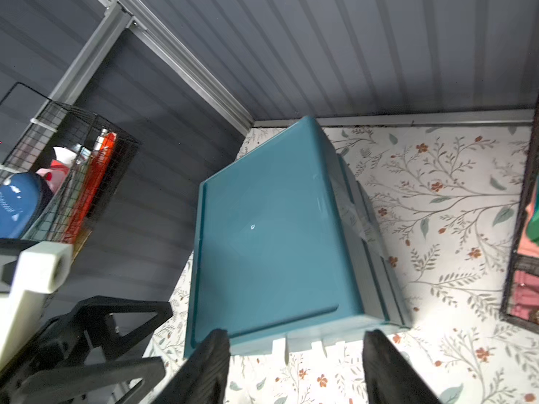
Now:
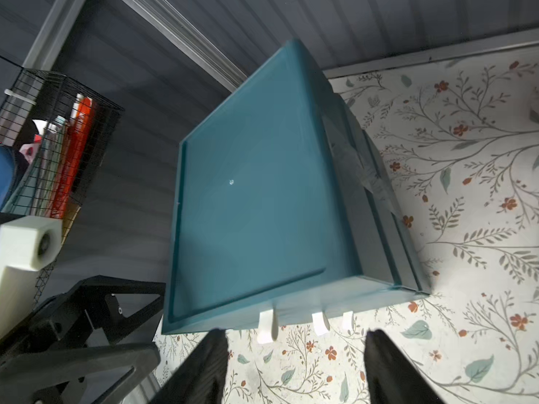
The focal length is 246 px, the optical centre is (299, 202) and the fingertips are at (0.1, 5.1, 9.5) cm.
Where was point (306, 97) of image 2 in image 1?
[319, 166]
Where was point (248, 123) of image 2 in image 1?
[267, 179]
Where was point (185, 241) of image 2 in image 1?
[204, 275]
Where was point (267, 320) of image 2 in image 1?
[280, 347]
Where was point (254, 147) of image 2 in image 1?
[273, 201]
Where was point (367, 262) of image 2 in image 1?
[366, 302]
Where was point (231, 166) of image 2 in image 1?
[250, 214]
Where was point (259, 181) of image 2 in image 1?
[278, 231]
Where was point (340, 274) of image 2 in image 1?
[347, 313]
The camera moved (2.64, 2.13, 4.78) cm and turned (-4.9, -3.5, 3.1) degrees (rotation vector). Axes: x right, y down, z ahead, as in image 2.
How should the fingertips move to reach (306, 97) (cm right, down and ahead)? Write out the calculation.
In image 1: (319, 166)
Lens distortion: small, but non-square pixels can throw off triangulation
Depth by eye ≈ 18.7 cm
Right of the camera ≈ 0.5 cm
Down from the camera ≈ -7.4 cm
Offset = (right, down, depth) - fingertips = (0.5, -7.4, 18.7) - (0.1, 5.1, 9.5) = (0.4, -12.5, 9.2) cm
Between the fingers? no
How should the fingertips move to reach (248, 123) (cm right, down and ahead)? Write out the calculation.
In image 1: (267, 179)
Lens distortion: small, but non-square pixels can throw off triangulation
Depth by eye ≈ 22.4 cm
Right of the camera ≈ -4.7 cm
Down from the camera ≈ -6.7 cm
Offset = (right, down, depth) - fingertips = (-4.7, -6.7, 22.4) - (0.1, 5.1, 9.5) = (-4.8, -11.8, 12.9) cm
Between the fingers? no
